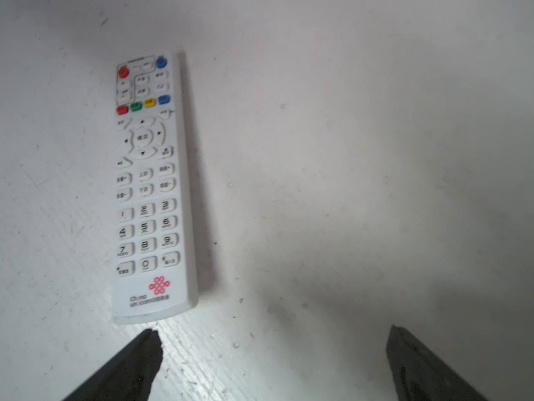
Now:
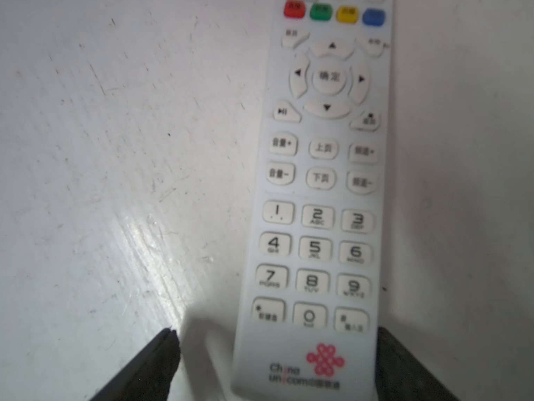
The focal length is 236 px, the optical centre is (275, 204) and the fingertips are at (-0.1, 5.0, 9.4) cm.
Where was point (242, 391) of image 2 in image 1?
[117, 318]
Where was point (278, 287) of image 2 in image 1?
[128, 254]
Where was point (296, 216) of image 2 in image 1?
[135, 214]
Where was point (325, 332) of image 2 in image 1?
[157, 270]
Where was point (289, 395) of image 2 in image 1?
[142, 311]
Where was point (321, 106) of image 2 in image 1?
[140, 153]
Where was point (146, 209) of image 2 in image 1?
[69, 244]
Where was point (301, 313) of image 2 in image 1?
[141, 263]
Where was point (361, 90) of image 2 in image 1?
[160, 138]
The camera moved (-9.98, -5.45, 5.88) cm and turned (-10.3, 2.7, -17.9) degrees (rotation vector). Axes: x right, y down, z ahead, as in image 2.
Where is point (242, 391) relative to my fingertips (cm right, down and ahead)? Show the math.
Match in image 1: (117, 318)
Lens distortion: small
Corrected for the turn = (117, 318) rotated by (10.3, -2.7, 17.9) degrees = (88, 220)
Shift in y = 220 − 391 = -171 px
Pixels from centre = 220 − 204 = 16 px
Depth = (focal length × move down − pixels from centre × move ahead) / shift = (236 × (-5.45) − 16 × 5.88) / (-171) = (-1286.2 − 94.08) / (-171) = -1380.28 / (-171) = 8.1 cm
Right of the camera ≈ -1.1 cm
Down from the camera ≈ 6.0 cm
Offset = (right, down, depth) − fingertips = (-1.1, 6.0, 8.1) − (-0.1, 5.0, 9.4) = (-1.0, 1.0, -1.3) cm
Between the fingers? yes
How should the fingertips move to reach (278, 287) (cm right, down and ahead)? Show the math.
Match in image 1: (128, 254)
Lens distortion: small
Corrected for the turn = (128, 254) rotated by (10.3, -2.7, 17.9) degrees = (111, 162)
Shift in x = 111 − 278 = -167 px
Pixels from centre = 111 − 275 = -164 px
Depth = (focal length × move right − pixels from centre × move ahead) / shift = (236 × (-9.98) − (-164) × 5.88) / (-167) = (-2355.28 − (-964.32)) / (-167) = -1390.96 / (-167) = 8.3 cm
Right of the camera ≈ 0.1 cm
Down from the camera ≈ 2.7 cm
Offset = (right, down, depth) − fingertips = (0.1, 2.7, 8.3) − (-0.1, 5.0, 9.4) = (0.2, -2.3, -1.1) cm
Between the fingers? no
